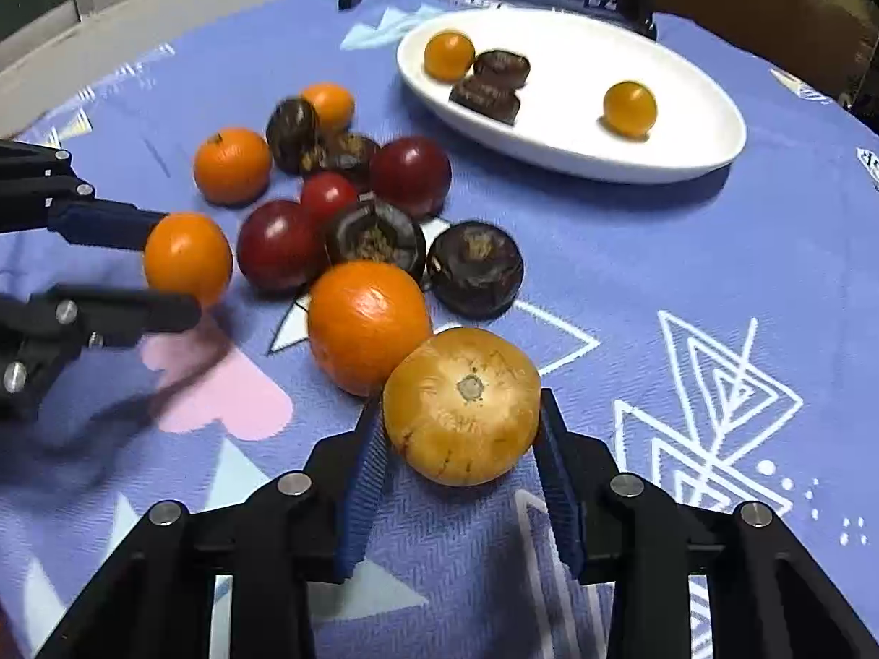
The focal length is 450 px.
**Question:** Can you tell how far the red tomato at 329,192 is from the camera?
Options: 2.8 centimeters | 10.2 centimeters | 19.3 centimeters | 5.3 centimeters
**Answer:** 19.3 centimeters

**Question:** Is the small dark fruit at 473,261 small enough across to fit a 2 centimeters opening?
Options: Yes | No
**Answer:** No

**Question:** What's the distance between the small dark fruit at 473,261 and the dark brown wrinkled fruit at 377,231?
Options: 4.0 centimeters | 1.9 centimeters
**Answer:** 4.0 centimeters

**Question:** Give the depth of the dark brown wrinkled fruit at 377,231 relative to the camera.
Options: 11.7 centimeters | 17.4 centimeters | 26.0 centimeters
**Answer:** 17.4 centimeters

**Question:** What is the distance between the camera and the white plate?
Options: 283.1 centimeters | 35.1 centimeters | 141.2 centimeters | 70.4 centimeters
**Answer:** 35.1 centimeters

